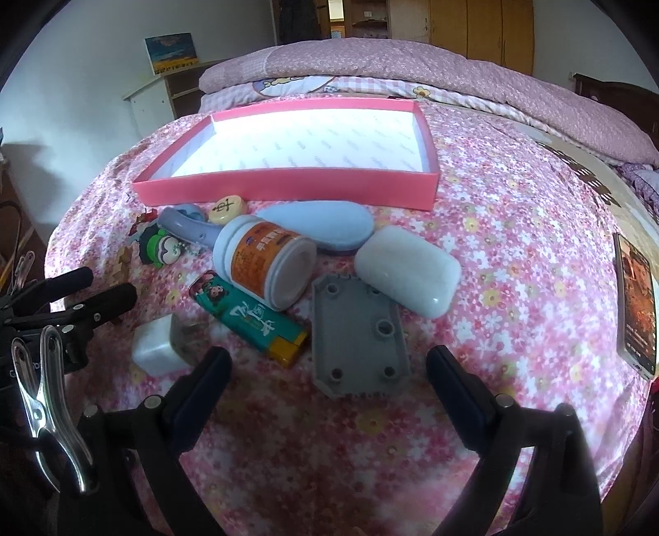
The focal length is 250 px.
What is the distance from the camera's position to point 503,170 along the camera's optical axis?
203 millimetres

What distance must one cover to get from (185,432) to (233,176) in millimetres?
166

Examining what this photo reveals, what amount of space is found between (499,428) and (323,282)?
0.106 meters

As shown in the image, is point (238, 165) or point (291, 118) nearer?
point (238, 165)

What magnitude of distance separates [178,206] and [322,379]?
174 mm

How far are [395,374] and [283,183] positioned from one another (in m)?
0.140

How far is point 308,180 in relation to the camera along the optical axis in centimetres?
16.3

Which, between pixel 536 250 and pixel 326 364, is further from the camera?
pixel 536 250

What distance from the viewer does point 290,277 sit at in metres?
0.120

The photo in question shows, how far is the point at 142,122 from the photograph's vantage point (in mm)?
997

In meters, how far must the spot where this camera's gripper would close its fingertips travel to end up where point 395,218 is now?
0.098

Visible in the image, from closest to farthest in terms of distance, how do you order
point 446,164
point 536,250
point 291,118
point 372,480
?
point 372,480
point 536,250
point 446,164
point 291,118

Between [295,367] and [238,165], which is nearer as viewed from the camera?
[295,367]

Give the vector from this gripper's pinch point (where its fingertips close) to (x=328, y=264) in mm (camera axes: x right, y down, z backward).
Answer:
(-2, -44, -21)

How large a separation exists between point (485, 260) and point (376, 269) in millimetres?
82

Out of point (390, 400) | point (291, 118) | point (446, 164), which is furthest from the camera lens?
point (291, 118)

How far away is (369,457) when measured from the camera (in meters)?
0.090

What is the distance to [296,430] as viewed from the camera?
100 mm

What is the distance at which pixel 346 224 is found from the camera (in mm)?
153

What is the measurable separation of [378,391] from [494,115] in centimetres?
85.5

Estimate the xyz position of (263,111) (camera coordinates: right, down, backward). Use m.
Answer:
(-0.087, -0.219, -0.276)

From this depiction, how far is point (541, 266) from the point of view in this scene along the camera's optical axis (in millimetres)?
134

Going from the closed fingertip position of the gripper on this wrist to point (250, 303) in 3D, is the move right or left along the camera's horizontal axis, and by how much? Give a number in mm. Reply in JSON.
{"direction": "left", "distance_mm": 43}

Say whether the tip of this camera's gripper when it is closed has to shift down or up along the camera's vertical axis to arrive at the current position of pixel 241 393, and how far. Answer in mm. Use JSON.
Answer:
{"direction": "down", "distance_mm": 20}

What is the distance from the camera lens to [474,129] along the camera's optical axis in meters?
0.329

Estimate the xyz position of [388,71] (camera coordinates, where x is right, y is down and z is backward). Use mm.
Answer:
(166, -588, -533)

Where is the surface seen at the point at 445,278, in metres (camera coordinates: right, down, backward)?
(0.058, 0.001, -0.118)
